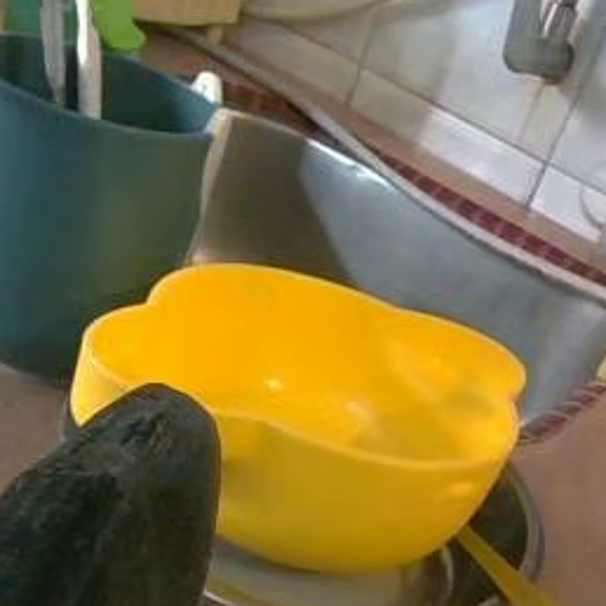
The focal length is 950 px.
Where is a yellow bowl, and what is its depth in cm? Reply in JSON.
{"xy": [367, 419], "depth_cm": 31.1}
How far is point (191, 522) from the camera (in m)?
0.087
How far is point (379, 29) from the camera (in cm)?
78.9
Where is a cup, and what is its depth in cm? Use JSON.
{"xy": [69, 207], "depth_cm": 27.3}
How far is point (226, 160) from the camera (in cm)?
74.5
